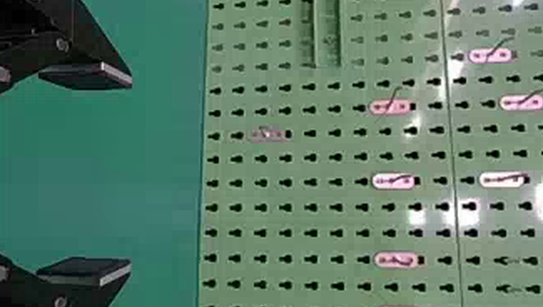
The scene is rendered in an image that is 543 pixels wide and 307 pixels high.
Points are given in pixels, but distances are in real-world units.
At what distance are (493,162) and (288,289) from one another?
50.0 cm

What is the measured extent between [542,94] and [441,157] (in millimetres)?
243

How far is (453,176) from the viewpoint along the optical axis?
0.730m

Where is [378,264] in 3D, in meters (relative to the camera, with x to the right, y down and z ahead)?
(0.218, 0.226, 0.712)

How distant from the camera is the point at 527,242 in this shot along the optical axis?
0.686m

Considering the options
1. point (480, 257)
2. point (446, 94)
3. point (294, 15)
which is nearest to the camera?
point (480, 257)

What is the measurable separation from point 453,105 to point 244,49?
1.586 ft

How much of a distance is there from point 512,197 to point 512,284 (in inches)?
6.78

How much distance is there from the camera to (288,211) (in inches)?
30.04

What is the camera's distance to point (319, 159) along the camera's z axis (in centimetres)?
77.7

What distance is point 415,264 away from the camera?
703 mm

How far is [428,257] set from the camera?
70.3 cm

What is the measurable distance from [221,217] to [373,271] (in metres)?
0.336

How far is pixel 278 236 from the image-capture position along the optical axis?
2.465ft

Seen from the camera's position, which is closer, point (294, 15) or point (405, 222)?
point (405, 222)

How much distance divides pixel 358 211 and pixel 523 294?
35.8 centimetres

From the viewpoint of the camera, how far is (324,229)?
741 mm

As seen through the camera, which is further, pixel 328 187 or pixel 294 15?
pixel 294 15

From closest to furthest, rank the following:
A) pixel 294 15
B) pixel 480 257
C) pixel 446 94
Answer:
pixel 480 257 < pixel 446 94 < pixel 294 15

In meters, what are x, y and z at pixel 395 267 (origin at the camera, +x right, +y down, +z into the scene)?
(0.250, 0.232, 0.707)

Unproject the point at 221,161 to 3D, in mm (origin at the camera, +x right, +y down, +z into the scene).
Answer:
(-110, 18, 809)

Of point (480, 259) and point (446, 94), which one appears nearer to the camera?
point (480, 259)

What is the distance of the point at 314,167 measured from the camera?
774 mm
